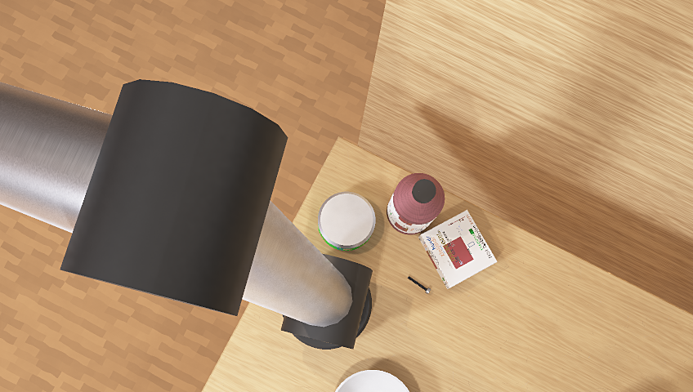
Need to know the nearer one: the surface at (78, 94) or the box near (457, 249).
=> the box near (457, 249)
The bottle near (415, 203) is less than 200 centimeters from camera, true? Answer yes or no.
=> yes
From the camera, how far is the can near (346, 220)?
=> 103 centimeters
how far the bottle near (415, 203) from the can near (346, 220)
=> 13 centimeters
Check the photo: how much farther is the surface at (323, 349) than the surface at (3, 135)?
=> 58 centimeters
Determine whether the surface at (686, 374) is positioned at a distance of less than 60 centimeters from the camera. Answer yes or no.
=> no
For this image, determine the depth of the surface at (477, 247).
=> 104 centimeters
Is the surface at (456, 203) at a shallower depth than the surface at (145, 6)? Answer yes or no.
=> yes
